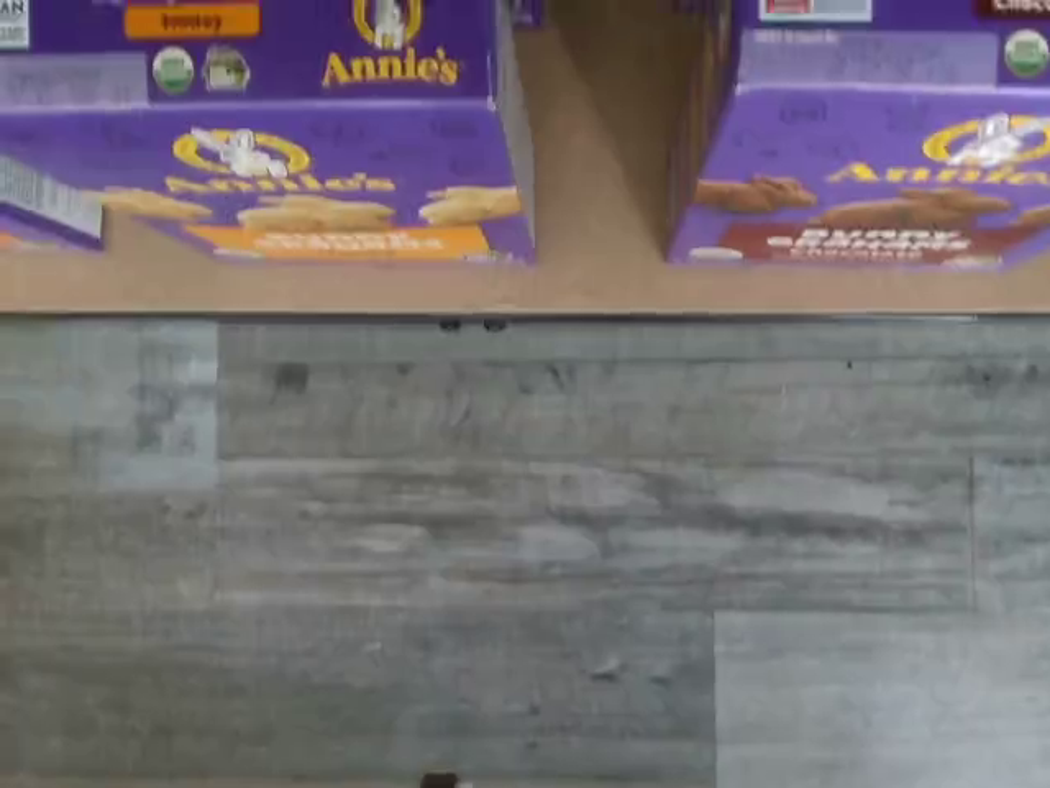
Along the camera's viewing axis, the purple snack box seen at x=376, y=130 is two hundred forty-four millimetres out.
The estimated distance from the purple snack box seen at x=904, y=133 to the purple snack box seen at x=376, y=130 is one hundred thirty-one millimetres.
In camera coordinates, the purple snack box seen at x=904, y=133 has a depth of two hundred forty-seven millimetres.
